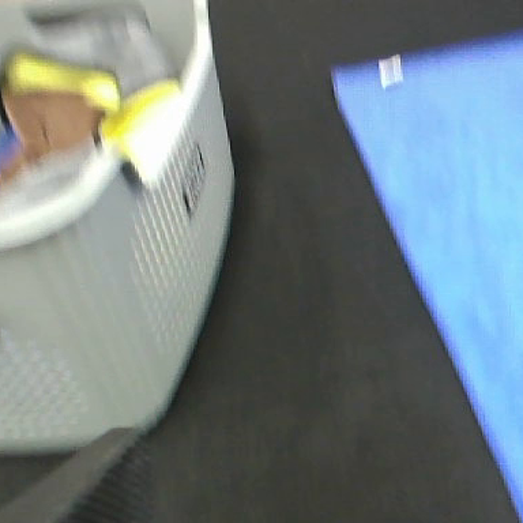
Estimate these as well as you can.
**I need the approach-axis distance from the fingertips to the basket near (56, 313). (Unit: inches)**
9.3 inches in the pointing direction.

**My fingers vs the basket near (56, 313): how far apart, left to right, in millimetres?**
For the basket near (56, 313): 148 millimetres left.

